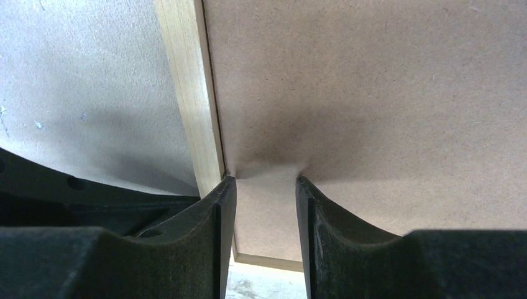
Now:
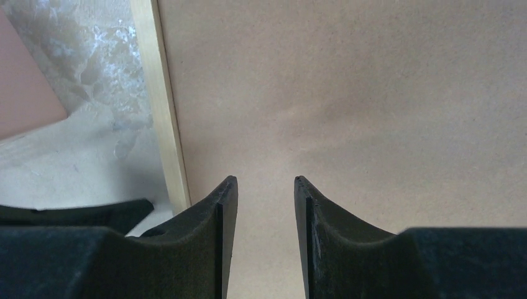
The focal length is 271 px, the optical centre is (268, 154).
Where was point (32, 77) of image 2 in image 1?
out of view
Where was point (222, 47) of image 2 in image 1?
out of view
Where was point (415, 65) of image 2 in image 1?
out of view
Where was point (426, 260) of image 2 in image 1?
on the gripper
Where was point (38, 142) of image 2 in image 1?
out of view
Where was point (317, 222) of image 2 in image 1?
on the gripper
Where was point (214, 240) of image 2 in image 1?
on the gripper
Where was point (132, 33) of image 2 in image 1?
out of view
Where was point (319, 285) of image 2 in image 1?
on the gripper
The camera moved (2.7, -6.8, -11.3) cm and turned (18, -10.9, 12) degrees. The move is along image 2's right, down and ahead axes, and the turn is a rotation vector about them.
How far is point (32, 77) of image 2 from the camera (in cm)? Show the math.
Same point in image 1: out of view, so can't triangulate
Depth by eye ~ 21.0 cm
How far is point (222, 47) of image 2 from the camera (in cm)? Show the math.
Same point in image 1: out of view, so can't triangulate
Depth by eye ~ 17.8 cm
